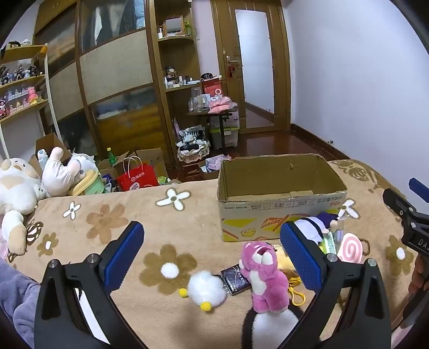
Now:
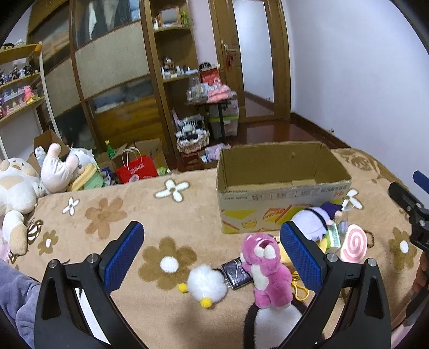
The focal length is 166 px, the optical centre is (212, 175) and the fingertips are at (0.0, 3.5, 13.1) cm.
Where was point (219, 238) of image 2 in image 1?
[219, 246]
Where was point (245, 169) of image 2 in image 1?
[245, 180]
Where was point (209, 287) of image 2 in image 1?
[209, 292]
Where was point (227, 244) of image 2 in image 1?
[227, 251]
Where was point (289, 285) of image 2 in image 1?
[286, 291]
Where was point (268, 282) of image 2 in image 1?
[266, 286]
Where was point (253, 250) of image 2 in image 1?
[251, 257]
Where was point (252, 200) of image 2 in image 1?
[251, 210]
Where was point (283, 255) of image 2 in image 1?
[280, 261]
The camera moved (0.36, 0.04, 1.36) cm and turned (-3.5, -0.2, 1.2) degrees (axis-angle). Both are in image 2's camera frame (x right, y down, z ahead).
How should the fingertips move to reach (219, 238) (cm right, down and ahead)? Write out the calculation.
In image 1: (219, 246)
Lens distortion: small
Without the rotation = (219, 246) rotated by (3.5, 0.2, -1.2) degrees = (221, 234)
Shift in y = 234 − 238 = -4 px, too small to triangulate
Depth by eye ≈ 29.9 cm
Right of the camera ≈ 1.5 cm
Down from the camera ≈ 12.0 cm
Offset = (right, down, depth) − fingertips = (1.5, 12.0, 29.9) − (0.0, 3.5, 13.1) = (1.5, 8.5, 16.8) cm
Would the fingertips close on that exact spot? no
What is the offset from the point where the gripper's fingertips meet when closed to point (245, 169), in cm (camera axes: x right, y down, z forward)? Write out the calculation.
In image 1: (245, 180)
Lens distortion: small
Without the rotation = (245, 180) rotated by (3.5, 0.2, -1.2) degrees = (246, 169)
Shift in x = 246 − 245 = 1 px, too small to triangulate
Depth by eye ≈ 38.0 cm
Right of the camera ≈ 7.8 cm
Down from the camera ≈ -1.4 cm
Offset = (right, down, depth) − fingertips = (7.8, -1.4, 38.0) − (0.0, 3.5, 13.1) = (7.8, -4.9, 24.9) cm
Would the fingertips close on that exact spot? no
